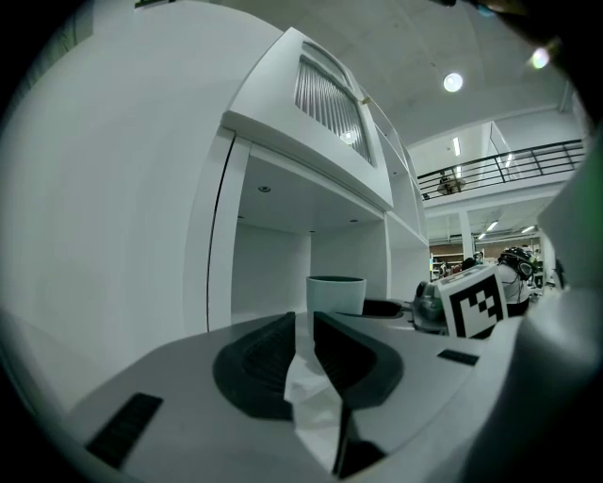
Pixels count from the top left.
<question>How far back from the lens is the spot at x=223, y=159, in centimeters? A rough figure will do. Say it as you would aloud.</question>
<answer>nine centimetres</answer>
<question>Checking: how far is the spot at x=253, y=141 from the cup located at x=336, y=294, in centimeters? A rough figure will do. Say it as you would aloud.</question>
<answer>seventeen centimetres</answer>
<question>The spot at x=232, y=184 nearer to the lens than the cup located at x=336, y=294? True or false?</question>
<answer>true</answer>
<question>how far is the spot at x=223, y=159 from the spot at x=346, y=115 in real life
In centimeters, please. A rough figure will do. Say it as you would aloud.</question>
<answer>twenty-four centimetres</answer>
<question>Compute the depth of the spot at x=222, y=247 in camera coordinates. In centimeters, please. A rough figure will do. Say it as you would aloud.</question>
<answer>eight centimetres</answer>
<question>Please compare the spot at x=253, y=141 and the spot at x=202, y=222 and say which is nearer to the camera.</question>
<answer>the spot at x=202, y=222</answer>
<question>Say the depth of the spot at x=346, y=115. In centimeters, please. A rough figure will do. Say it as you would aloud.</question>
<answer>twenty centimetres</answer>
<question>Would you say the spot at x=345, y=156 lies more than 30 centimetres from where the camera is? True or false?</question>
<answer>false</answer>
